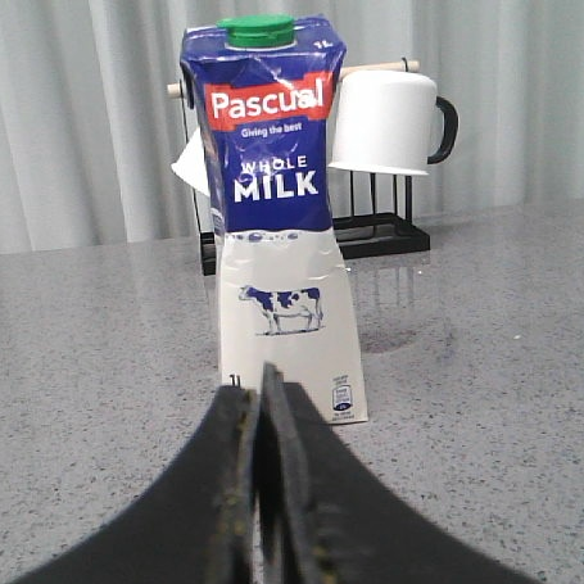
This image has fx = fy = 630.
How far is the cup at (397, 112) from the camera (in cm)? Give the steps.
Actual size: about 8.5 cm
Edge pixels: (390, 173), (403, 71)
Size in the image = sqrt((403 - 390)^2 + (173 - 71)^2) = 103 px
Depth = focal length * actual size / size in the image = 630 * 8.5 / 103 = 52.0 cm
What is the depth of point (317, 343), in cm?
30.3
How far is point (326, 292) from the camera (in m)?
0.294
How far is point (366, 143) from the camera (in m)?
0.552
